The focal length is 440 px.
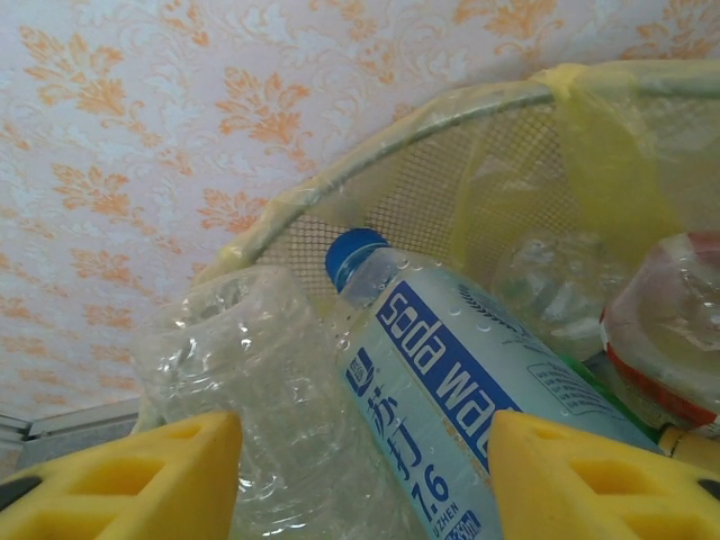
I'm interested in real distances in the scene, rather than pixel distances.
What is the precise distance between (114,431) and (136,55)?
0.550m

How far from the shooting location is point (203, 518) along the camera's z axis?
0.073 meters

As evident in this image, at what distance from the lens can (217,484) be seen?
0.261 ft

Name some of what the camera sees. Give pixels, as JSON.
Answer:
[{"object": "soda water bottle", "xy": [450, 383]}, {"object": "crumpled clear bottle", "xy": [253, 360]}]

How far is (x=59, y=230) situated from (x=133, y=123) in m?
0.136

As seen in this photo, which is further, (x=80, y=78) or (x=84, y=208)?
(x=84, y=208)

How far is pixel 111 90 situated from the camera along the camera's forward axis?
23.6 cm

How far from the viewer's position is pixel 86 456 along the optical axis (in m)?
0.070

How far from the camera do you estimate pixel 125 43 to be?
215 mm

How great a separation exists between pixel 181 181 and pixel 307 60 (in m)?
0.125

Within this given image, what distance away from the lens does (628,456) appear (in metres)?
0.070

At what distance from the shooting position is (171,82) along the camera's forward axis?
0.234 metres

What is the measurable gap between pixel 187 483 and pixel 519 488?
0.184ft

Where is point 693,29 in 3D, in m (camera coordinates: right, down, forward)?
(0.162, -0.117, 0.215)

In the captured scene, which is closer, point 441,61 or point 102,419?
point 441,61

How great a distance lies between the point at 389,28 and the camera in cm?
21.2

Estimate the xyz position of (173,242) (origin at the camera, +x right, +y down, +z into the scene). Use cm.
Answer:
(-15.0, -1.9, 34.5)
